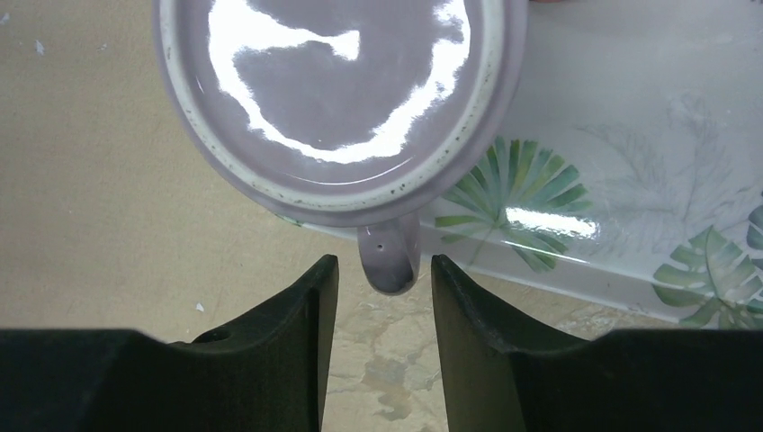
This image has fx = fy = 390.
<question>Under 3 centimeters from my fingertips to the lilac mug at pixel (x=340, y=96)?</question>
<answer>no</answer>
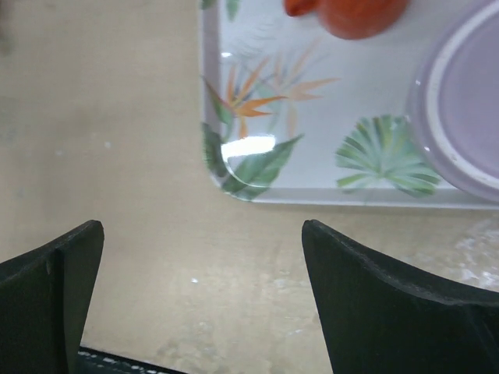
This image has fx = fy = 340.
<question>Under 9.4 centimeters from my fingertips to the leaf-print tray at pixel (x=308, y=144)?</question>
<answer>no</answer>
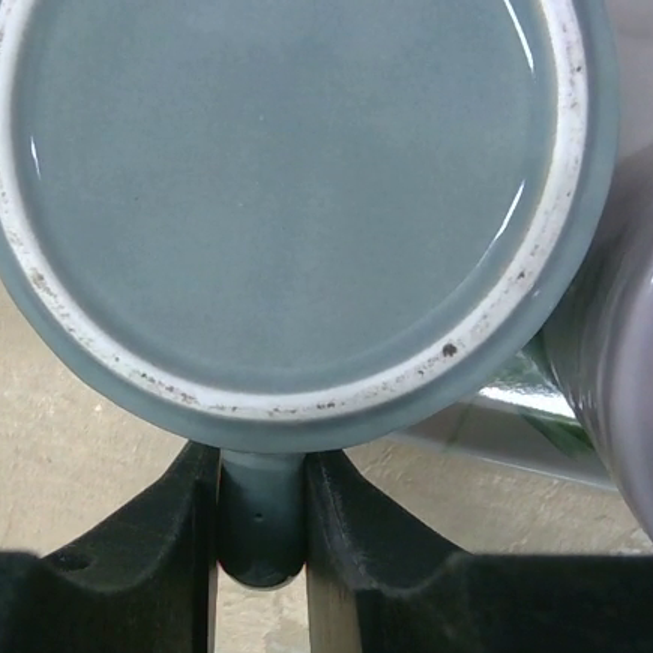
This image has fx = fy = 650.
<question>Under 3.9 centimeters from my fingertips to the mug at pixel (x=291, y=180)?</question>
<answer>no</answer>
